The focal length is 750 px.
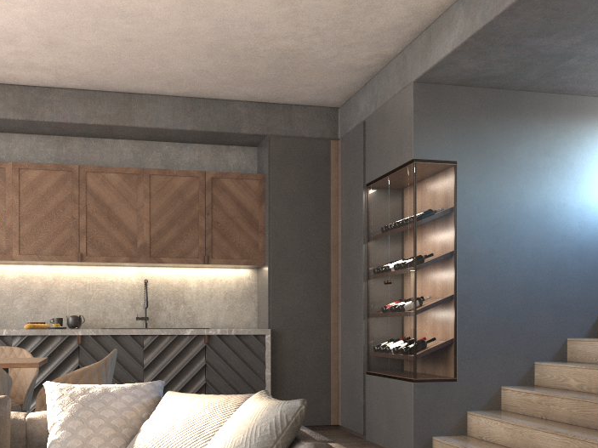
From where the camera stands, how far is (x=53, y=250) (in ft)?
21.8

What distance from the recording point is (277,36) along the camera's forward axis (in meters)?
5.64

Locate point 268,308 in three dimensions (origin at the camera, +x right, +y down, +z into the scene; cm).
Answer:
(-28, 78, 693)

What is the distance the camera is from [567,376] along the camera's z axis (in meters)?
5.25

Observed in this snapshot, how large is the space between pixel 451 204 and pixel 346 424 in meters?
2.33

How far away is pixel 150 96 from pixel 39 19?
170 centimetres

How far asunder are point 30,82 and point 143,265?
6.07ft

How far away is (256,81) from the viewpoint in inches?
260

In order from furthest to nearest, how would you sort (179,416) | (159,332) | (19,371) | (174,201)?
(174,201)
(159,332)
(19,371)
(179,416)

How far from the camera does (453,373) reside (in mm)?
5481

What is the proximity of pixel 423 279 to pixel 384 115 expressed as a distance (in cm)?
147

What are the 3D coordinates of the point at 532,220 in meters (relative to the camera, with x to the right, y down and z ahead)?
(1.77, -0.02, 5.80)

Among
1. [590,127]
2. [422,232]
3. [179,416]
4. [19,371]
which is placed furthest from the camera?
[590,127]

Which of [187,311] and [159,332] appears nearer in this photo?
[159,332]

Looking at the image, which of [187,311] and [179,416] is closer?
[179,416]

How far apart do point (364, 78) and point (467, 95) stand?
1.07 meters

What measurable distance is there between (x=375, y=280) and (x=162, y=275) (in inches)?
85.3

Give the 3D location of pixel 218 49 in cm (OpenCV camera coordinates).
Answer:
(-61, -129, 588)

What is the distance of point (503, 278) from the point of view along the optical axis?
568 centimetres

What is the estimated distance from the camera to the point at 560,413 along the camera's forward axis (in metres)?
4.83

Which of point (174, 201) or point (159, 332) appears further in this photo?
point (174, 201)

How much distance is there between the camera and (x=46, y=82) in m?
6.59

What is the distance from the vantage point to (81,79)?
256 inches
